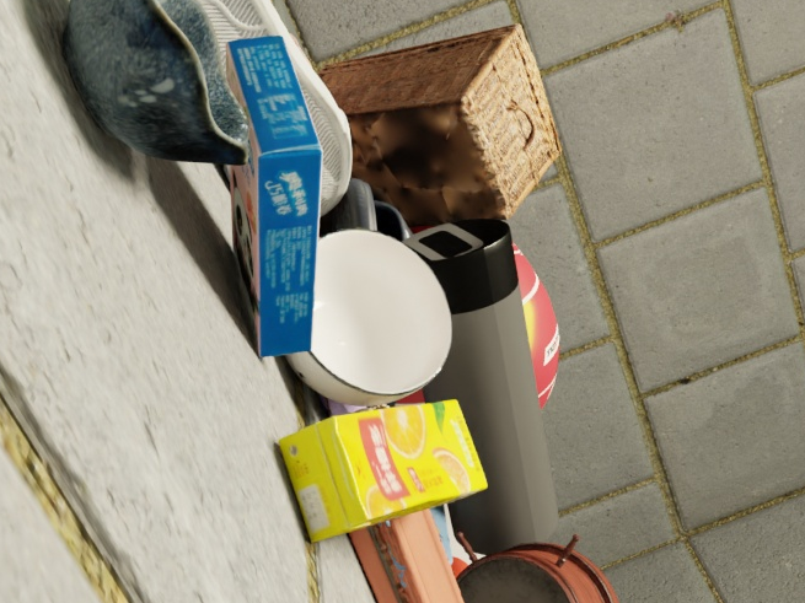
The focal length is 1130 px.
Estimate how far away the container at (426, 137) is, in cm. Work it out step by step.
Edge pixels: (352, 167), (555, 124)
True span across the view ≈ 16.4 cm
Span in the image = √((555 - 352)² + (167 - 124)²) = 208 px
Depth = focal length · true span / span in the image = 1130 · 16.4 / 208 = 89.1 cm
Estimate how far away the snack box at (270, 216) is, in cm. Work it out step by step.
Edge pixels: (273, 35), (273, 357)
True span across the view ≈ 16.9 cm
Span in the image = 357 - 35 = 322 px
Depth = focal length · true span / span in the image = 1130 · 16.9 / 322 = 59.3 cm
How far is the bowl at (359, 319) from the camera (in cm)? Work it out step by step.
Edge pixels: (366, 230), (366, 407)
True span across the view ≈ 11.3 cm
Span in the image = 407 - 230 = 177 px
Depth = focal length · true span / span in the image = 1130 · 11.3 / 177 = 72.1 cm
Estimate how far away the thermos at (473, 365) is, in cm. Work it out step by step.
Edge pixels: (451, 223), (507, 548)
True span across the view ≈ 23.9 cm
Span in the image = √((507 - 451)² + (548 - 223)²) = 330 px
Depth = focal length · true span / span in the image = 1130 · 23.9 / 330 = 81.8 cm
